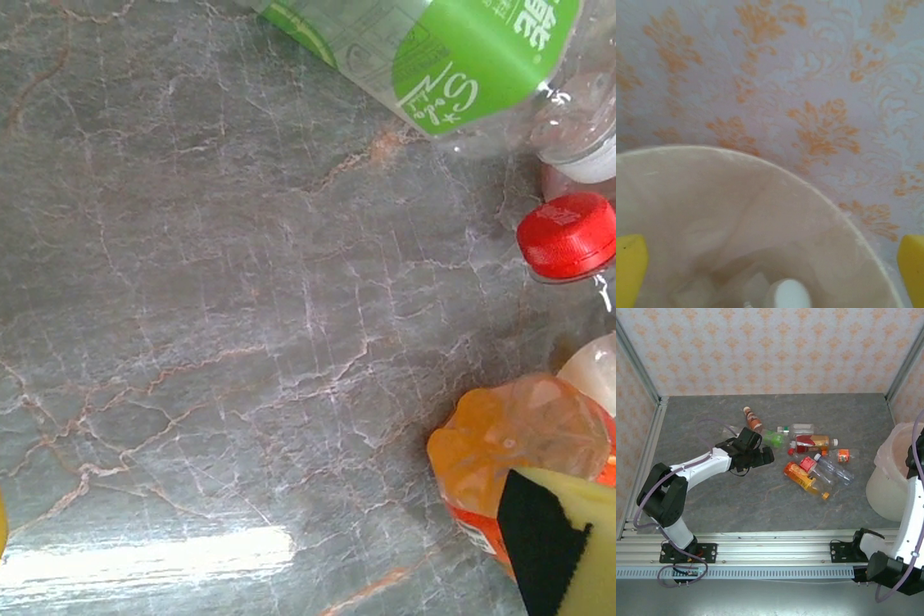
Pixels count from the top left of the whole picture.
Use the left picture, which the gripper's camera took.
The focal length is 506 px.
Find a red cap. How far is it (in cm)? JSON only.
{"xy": [569, 235], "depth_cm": 16.6}
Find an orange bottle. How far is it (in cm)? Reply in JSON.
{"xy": [526, 449], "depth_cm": 16.4}
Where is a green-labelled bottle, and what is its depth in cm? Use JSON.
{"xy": [443, 51], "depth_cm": 13.6}
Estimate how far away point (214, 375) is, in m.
0.166
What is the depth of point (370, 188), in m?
0.184
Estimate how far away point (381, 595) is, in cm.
19.8
